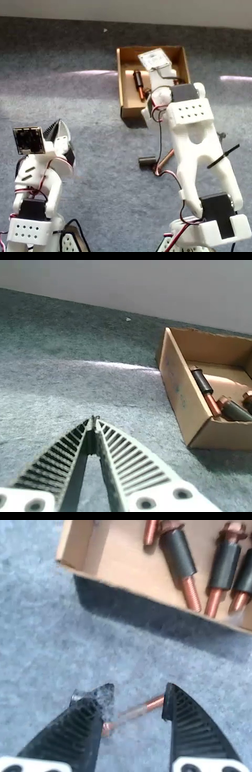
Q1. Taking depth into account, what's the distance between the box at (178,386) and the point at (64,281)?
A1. I get 10.9 inches.

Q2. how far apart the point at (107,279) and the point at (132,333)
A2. Straight line: 4.1 inches.

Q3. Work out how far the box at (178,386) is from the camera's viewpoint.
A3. That's 10.8 inches.

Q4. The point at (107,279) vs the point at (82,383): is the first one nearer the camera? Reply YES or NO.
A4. NO.

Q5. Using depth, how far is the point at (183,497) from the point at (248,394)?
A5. Around 10.7 inches.

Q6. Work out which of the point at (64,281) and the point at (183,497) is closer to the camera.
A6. That's the point at (183,497).

